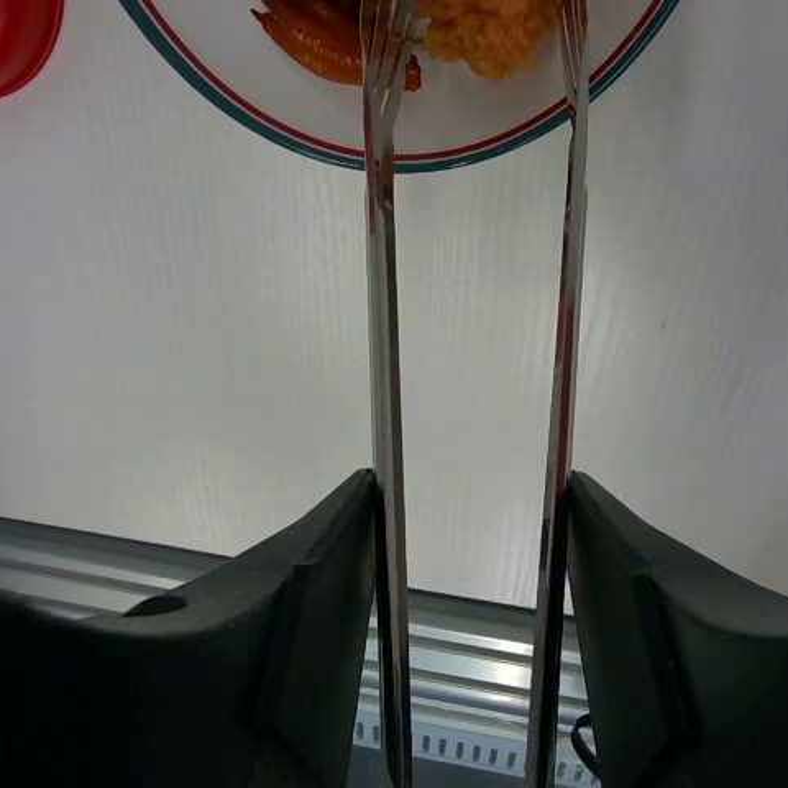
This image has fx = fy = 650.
With a tolerance of 50 millimeters, is the gripper pointed at the plate at (x=462, y=119)? Answer yes or no.
=> Yes
Tell me the along-axis distance from the gripper's tips to the plate at (x=462, y=119). Tell me briefly.
=> About 127 millimeters.
By how much should the gripper move forward to bring its tips level with the food at (x=488, y=33)? Tell me briefly.
=> About 114 millimeters, forward only.
What's the horizontal offset of the food at (x=488, y=33) from the tool tip in this view? Tell me briefly.
=> It's 5 millimeters right.
